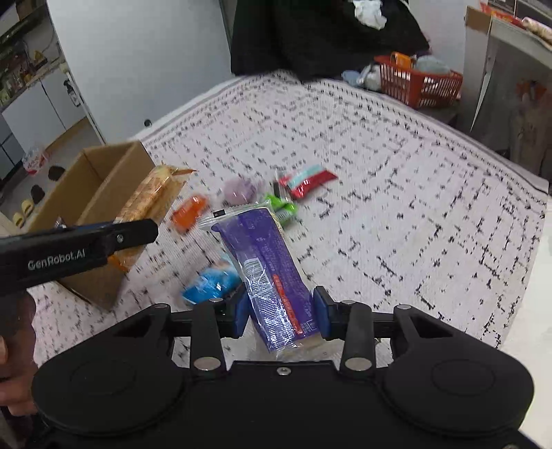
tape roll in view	No
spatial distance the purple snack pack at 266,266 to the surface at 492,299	9.1 in
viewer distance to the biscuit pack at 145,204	6.7 in
